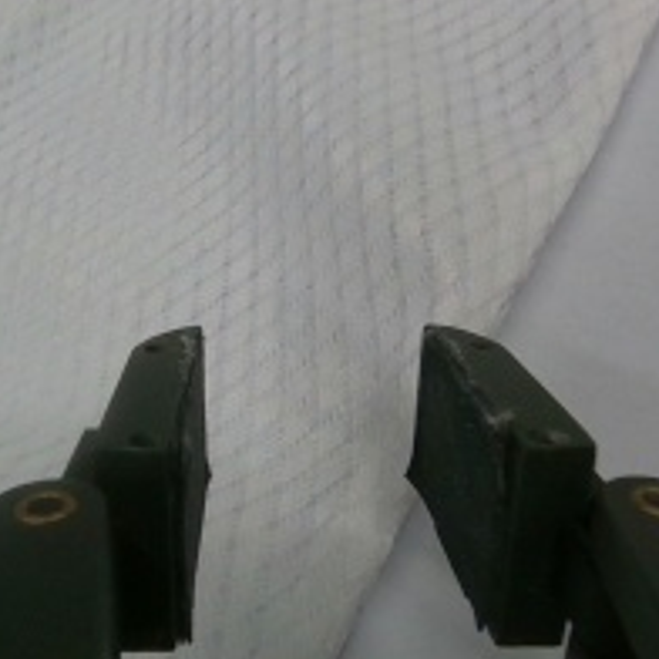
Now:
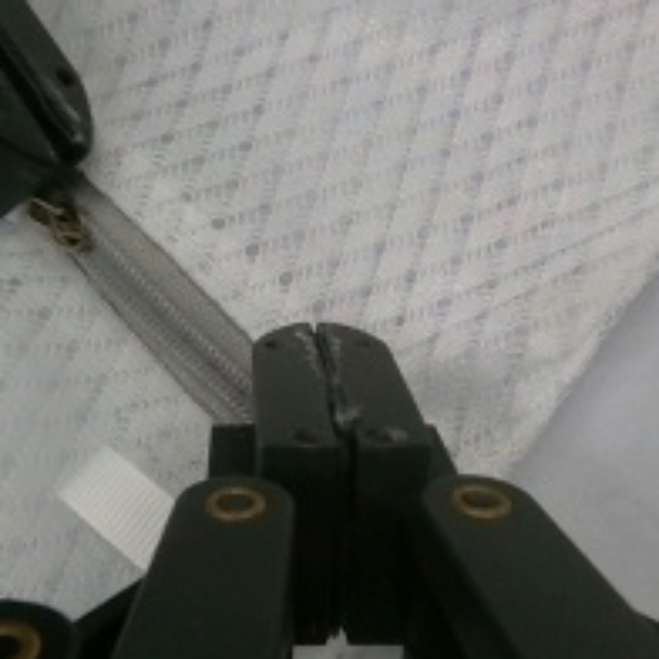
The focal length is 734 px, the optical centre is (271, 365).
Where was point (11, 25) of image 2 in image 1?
moved
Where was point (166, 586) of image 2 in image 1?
on the gripper
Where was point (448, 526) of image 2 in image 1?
on the gripper
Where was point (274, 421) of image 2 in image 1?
on the gripper
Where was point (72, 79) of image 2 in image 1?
moved
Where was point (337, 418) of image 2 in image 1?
on the gripper
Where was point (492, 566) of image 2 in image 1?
on the gripper
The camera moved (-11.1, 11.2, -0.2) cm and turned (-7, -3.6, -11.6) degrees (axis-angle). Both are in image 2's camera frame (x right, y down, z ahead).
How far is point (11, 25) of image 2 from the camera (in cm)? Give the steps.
Same point in image 1: it moved, so can't triangulate
Estimated depth ≈ 10.3 cm
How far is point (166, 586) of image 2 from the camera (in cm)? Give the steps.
Same point in image 1: it moves with the camera, so can't triangulate
Estimated depth ≈ 5.9 cm
